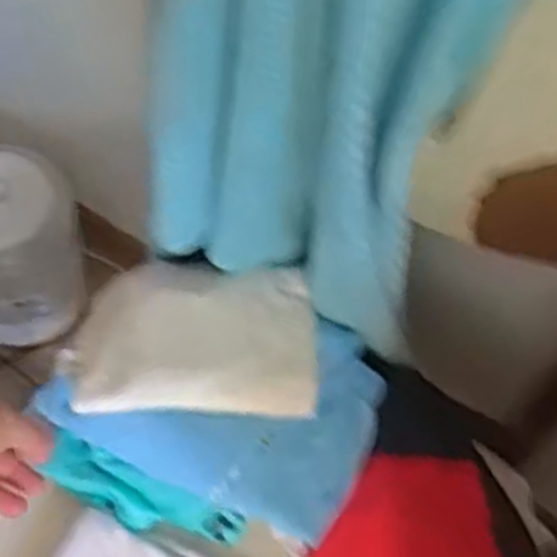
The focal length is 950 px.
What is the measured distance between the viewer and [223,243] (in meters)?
0.80

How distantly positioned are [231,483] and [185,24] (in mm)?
360

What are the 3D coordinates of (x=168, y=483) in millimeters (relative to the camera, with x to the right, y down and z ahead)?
(-90, 168, 789)

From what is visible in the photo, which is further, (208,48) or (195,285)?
(195,285)

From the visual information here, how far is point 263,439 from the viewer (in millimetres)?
791

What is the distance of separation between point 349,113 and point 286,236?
215 mm

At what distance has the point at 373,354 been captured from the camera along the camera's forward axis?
2.710 feet

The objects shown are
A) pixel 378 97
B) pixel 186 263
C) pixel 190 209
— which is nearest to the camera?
pixel 378 97

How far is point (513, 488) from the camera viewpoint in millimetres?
863

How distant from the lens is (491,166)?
26.01 inches

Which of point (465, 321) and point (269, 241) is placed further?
point (465, 321)

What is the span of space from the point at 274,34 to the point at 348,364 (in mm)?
315

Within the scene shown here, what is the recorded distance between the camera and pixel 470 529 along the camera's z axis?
30.14 inches

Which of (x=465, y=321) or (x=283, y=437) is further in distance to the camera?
(x=465, y=321)

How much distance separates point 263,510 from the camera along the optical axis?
0.78 metres

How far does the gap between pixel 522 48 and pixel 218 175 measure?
0.850ft

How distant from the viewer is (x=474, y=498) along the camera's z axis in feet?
2.54

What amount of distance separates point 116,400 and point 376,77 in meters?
0.36

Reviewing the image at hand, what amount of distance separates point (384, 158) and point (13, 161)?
69.8 centimetres

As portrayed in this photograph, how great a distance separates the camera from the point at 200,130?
0.72m

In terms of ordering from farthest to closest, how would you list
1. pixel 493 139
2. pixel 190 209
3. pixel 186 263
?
pixel 186 263 → pixel 190 209 → pixel 493 139

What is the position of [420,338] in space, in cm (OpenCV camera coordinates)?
(14.2, 6.0, 95.5)

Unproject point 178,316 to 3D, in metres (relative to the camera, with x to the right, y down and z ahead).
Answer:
(-0.083, 0.031, 0.788)
